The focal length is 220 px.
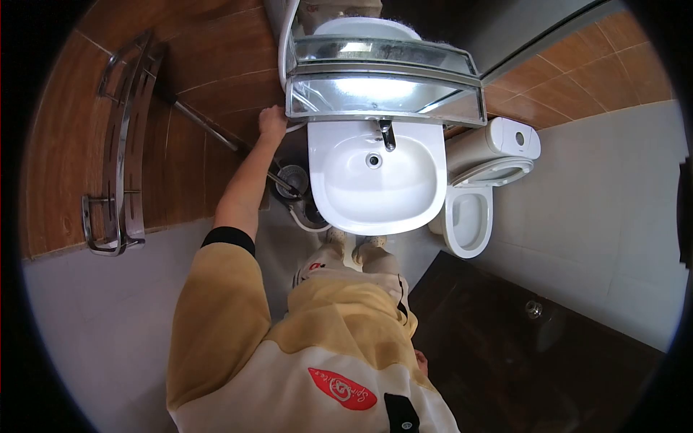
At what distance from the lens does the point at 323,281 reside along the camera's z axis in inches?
21.41

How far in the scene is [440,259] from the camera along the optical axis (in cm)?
143.2

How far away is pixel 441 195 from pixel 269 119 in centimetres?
55.8

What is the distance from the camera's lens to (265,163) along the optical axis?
0.411 m

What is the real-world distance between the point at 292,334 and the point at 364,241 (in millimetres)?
1255

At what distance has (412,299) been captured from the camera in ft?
4.507

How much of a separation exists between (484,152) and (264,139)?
805 millimetres

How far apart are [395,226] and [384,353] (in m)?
0.444

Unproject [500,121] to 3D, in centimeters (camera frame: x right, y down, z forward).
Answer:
(55.2, -34.9, 67.1)

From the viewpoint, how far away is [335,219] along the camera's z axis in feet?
2.142

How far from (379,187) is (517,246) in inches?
35.07

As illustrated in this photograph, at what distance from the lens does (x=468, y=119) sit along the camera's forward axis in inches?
18.68

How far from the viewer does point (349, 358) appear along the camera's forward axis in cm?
23.4

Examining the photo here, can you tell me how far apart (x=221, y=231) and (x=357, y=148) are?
595mm

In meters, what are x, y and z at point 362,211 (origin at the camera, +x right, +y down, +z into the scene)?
(0.019, -0.003, 0.702)

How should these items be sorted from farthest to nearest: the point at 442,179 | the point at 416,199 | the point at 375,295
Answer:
1. the point at 416,199
2. the point at 442,179
3. the point at 375,295

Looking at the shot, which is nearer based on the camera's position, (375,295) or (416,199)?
(375,295)

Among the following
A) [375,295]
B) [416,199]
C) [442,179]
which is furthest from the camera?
[416,199]

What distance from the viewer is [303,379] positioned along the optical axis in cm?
16.1

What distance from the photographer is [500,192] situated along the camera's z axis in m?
1.099

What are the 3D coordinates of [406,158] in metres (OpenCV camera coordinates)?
(0.177, -0.191, 0.763)

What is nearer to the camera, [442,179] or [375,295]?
[375,295]
